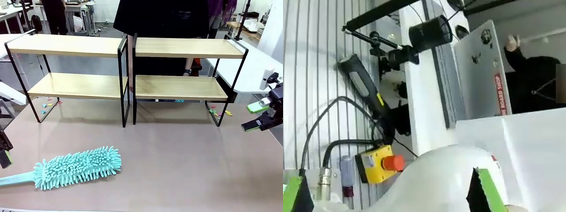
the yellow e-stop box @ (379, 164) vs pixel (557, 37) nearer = The yellow e-stop box @ (379, 164)
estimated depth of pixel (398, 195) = 27 centimetres
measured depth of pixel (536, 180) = 66 centimetres
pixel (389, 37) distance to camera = 78 centimetres
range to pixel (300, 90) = 54 centimetres
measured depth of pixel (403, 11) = 78 centimetres
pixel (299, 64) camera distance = 55 centimetres
